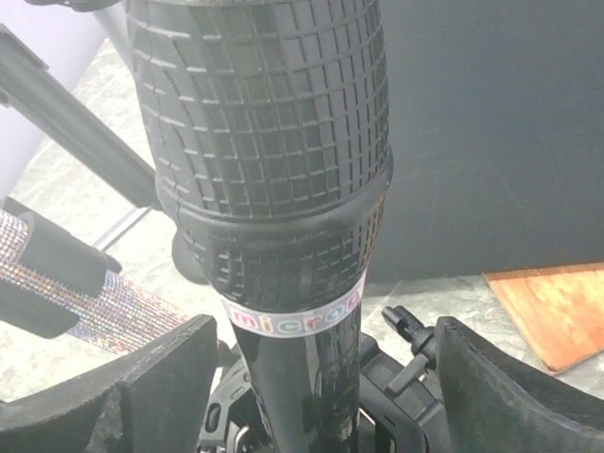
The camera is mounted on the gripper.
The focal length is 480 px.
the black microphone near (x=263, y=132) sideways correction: left by 6 mm
